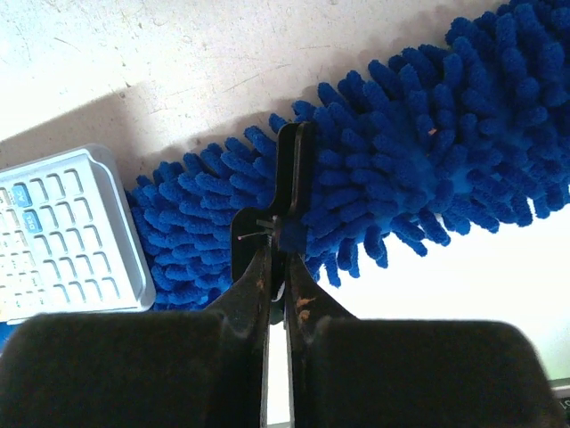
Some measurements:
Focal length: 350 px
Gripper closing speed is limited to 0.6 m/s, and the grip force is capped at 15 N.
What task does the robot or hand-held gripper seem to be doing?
gripping a black-handled object
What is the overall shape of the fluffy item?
long strip
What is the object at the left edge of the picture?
a calculator or keypad-like device
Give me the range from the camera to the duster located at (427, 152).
5.9 inches.
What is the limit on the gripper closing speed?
0.6 m/s
